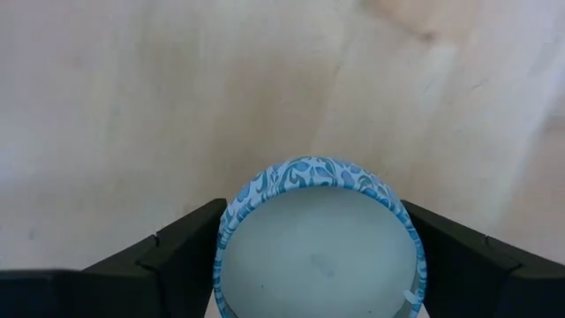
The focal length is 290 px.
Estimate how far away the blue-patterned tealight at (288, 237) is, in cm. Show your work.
Real size ≈ 5.5 cm
Edges: (218, 237), (418, 237)
Size in pixels = 418 - 218 = 200 px
Distance from the camera = focal length * real size / size in pixels = 290 * 5.5 / 200 = 8.0 cm
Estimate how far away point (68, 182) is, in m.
0.12
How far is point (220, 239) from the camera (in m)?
0.08
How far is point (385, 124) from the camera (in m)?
0.12
